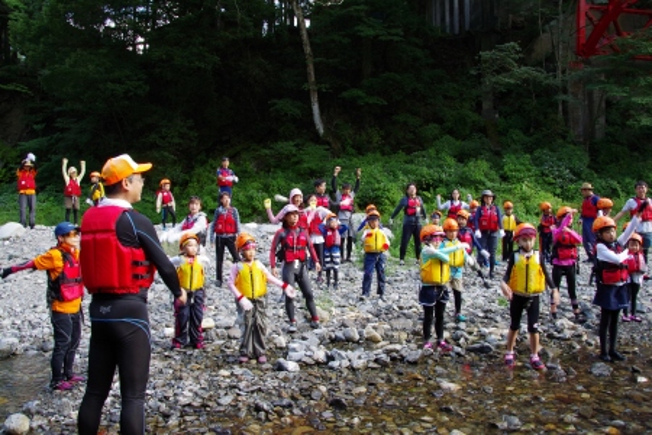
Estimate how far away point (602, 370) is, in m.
6.195
